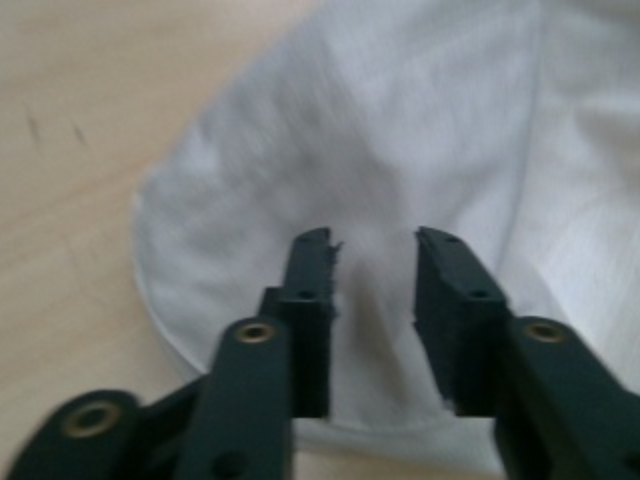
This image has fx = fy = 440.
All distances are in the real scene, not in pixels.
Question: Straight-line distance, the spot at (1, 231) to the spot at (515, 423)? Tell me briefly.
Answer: About 226 millimeters apart.

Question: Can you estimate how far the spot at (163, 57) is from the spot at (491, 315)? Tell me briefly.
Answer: Just about 259 millimeters.

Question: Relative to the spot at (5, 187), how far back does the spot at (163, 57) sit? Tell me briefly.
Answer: 49 millimeters, approximately.

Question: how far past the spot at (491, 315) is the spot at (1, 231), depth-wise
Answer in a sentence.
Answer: My estimate is 128 millimeters.

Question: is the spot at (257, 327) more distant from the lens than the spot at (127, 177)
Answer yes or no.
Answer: No

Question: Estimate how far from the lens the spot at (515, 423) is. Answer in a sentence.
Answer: It's about 67 millimeters away.

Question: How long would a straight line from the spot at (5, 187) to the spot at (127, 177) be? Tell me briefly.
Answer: Somewhere around 60 millimeters.

